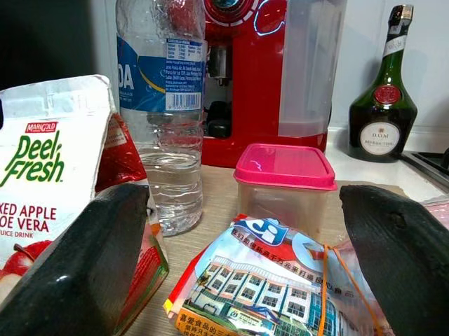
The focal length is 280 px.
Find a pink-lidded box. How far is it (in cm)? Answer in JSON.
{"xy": [285, 181], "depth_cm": 17.2}
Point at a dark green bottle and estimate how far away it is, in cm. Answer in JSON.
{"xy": [382, 115], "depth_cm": 43.9}
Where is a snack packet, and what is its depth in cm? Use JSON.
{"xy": [255, 283], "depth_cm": 11.6}
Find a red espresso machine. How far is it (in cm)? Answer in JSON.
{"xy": [273, 48], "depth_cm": 36.1}
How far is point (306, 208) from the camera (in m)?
0.174
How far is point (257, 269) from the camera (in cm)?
12.2
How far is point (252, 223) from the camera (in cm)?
14.0
